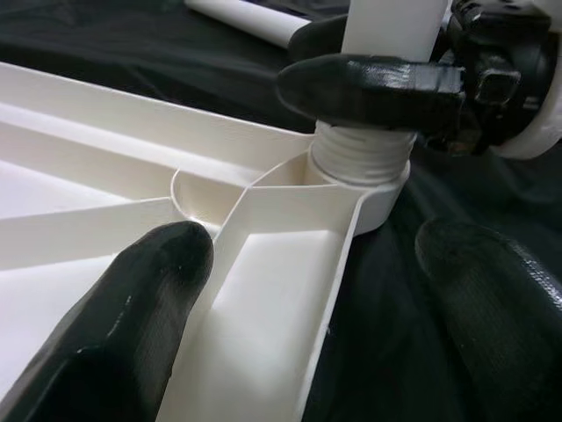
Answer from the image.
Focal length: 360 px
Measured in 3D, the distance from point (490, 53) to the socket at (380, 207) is 9.3 cm.
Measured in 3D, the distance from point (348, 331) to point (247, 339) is 5.6 cm.
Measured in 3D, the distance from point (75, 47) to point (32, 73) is 12.6 cm.
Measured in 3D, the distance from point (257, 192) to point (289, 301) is 5.5 cm.
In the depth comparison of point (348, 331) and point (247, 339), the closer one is point (247, 339).
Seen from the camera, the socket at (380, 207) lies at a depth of 20.6 cm.
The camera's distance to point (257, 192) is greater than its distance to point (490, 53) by 3.5 cm.
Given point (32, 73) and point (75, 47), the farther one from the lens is point (75, 47).
